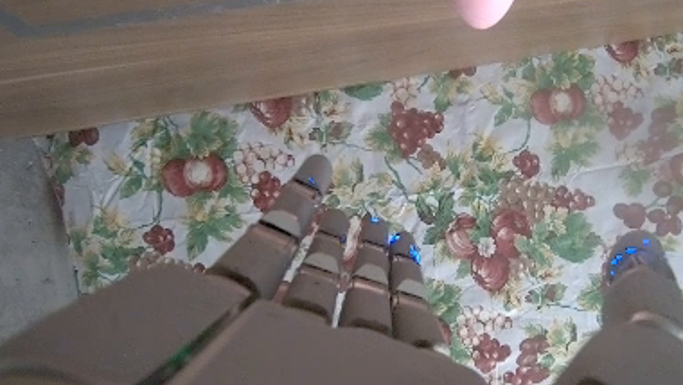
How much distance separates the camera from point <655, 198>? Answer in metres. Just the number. 0.571
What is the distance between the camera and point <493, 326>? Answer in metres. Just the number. 0.593
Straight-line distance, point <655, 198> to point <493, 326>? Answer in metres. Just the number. 0.332
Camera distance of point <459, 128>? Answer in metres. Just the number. 0.626
